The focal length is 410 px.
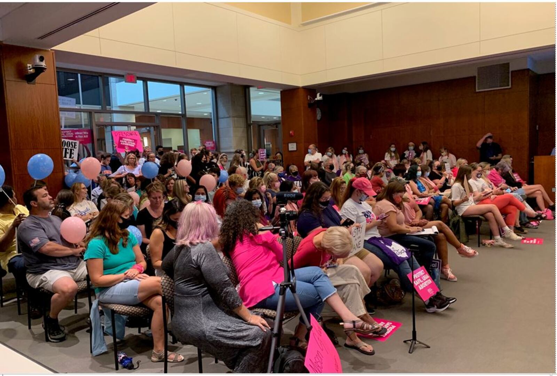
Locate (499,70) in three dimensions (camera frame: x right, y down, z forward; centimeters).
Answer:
(596, -318, 1094)

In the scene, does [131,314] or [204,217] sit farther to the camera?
[131,314]

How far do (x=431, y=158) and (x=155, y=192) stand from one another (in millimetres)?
9989

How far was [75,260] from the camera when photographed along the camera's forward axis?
3.71 metres

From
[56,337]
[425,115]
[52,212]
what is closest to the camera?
[56,337]

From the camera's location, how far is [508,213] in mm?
6523

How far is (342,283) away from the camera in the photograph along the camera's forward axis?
3096mm

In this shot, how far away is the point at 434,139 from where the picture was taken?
12.4 meters

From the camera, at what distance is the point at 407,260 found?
12.4 ft

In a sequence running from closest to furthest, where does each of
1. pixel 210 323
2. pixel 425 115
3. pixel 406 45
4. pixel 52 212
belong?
pixel 210 323 < pixel 52 212 < pixel 406 45 < pixel 425 115

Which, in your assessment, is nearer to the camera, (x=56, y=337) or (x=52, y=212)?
(x=56, y=337)

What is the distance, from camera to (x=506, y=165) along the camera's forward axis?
7766mm

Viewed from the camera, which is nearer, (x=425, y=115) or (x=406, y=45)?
(x=406, y=45)

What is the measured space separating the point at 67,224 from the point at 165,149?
8.33 meters

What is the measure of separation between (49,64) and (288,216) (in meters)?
5.20

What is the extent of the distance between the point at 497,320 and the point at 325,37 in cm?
901

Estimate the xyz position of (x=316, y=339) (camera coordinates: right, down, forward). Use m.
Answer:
(0.22, 0.87, 2.34)

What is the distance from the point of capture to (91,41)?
697cm

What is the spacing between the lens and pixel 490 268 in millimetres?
4902

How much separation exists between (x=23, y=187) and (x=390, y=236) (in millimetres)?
5046

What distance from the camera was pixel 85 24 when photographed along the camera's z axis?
4895 mm

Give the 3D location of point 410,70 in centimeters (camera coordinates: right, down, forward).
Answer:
(320, -284, 984)

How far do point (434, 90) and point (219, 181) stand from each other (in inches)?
323
